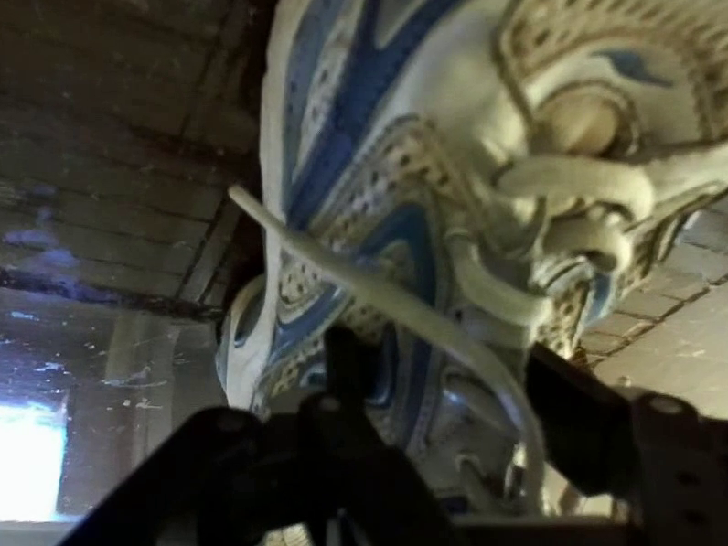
Input: Depth to the blue-trimmed sneaker seen at [445, 189], please.
[a] 0.23m
[b] 0.13m
[c] 0.40m
[d] 0.07m
Output: [b] 0.13m
Input: Does the camera see the spot at [235, 270] from a shorter distance than the spot at [43, 165]?
[a] Yes
[b] No
Output: [b] No
Input: Measure how far the spot at [43, 165] and the spot at [470, 205] are from each other.
[a] 0.06m
[b] 0.12m
Output: [b] 0.12m
Input: How far from the camera would you say the spot at [206, 92] is?
[a] 0.16m
[b] 0.12m
Output: [a] 0.16m
Input: how about the spot at [470, 205], is it farther than 0.089m from the camera
[a] Yes
[b] No
Output: [a] Yes
Input: Which one is closer to the lens, the spot at [389, 369] or the spot at [506, 160], in this image?
[a] the spot at [389, 369]
[b] the spot at [506, 160]
Output: [b] the spot at [506, 160]
Input: How far off is the spot at [511, 448] from whoever took this picture?
[a] 0.07m
[b] 0.14m
[c] 0.05m
[d] 0.10m
Output: [b] 0.14m
